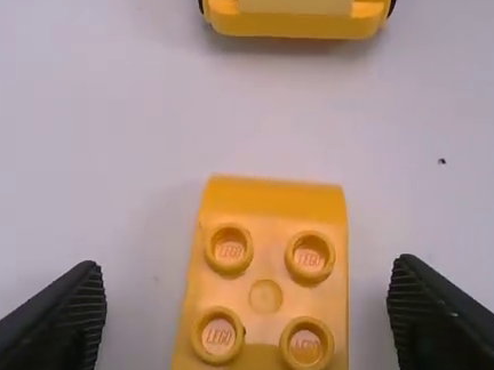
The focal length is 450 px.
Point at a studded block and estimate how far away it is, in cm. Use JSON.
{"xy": [267, 300], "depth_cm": 8.3}
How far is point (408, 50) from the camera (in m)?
0.143
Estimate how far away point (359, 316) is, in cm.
10.1
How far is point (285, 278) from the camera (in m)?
0.085
